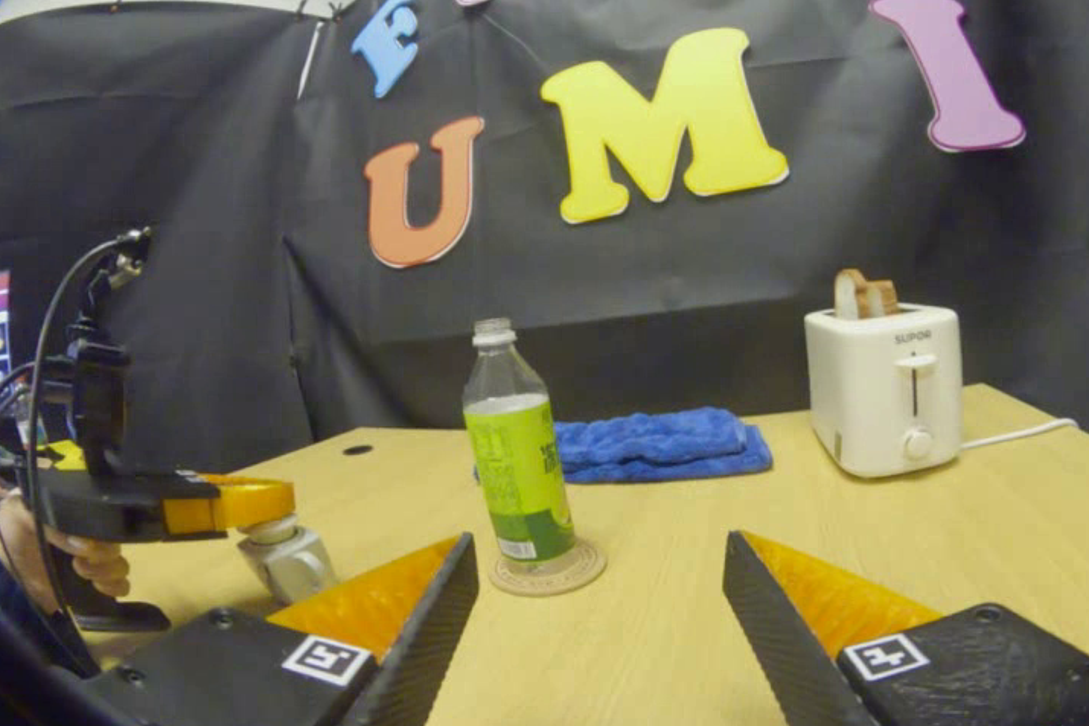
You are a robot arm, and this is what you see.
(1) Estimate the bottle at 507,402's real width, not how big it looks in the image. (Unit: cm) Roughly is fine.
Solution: Close to 6 centimeters.
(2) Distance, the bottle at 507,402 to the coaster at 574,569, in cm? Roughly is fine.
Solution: ~16 centimeters
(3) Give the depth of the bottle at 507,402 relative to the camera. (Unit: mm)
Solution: Roughly 317 millimeters.
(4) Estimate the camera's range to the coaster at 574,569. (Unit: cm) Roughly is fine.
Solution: 33 centimeters, roughly.
